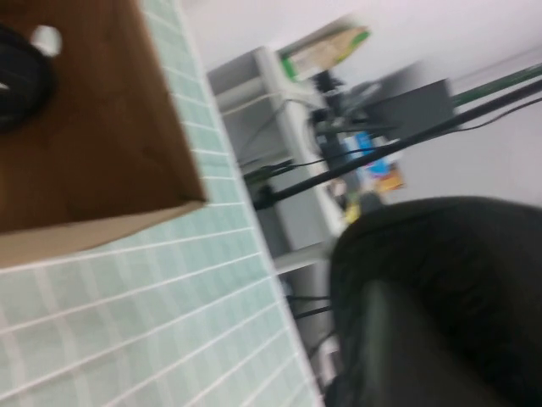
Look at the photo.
Q: distance the blurred green-and-yellow package @ (x=326, y=50) and the point at (x=522, y=167)
Give it in cm.
A: 122
Q: I'm trying to figure out if the point at (x=437, y=47) or the blurred green-and-yellow package @ (x=326, y=50) is closer to the camera. Which?
A: blurred green-and-yellow package @ (x=326, y=50)
Q: Which of the point at (x=501, y=75) and the point at (x=119, y=263) is the camera farther from?
A: point at (x=501, y=75)
Q: Range to the point at (x=110, y=14) (cm)?
A: 38
